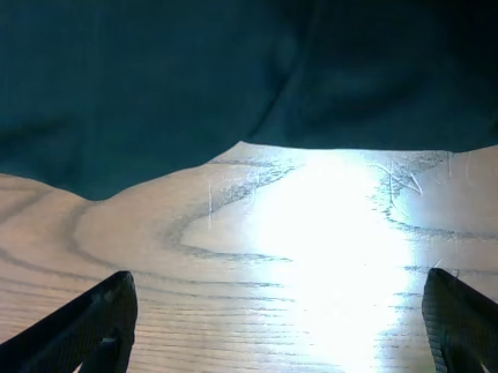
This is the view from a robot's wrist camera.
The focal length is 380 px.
State the lateral offset of the black garment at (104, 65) with respect to the gripper tips. A rough figure will do. Answer: left: 0.11 m
Please report the distance between the lens and the black garment. A rough figure will do. Answer: 0.23 m
